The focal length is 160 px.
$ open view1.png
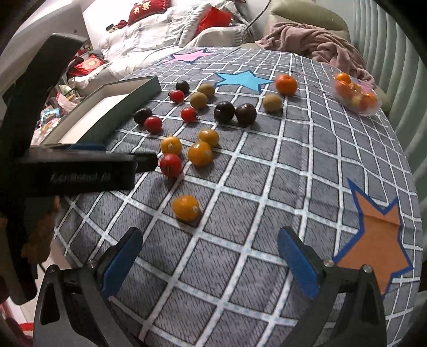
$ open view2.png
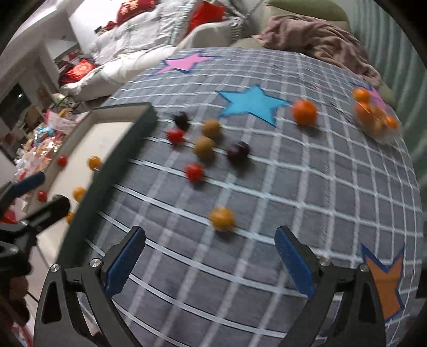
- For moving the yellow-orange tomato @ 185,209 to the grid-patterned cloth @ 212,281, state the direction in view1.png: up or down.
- down
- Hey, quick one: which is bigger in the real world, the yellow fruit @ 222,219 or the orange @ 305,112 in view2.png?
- the orange
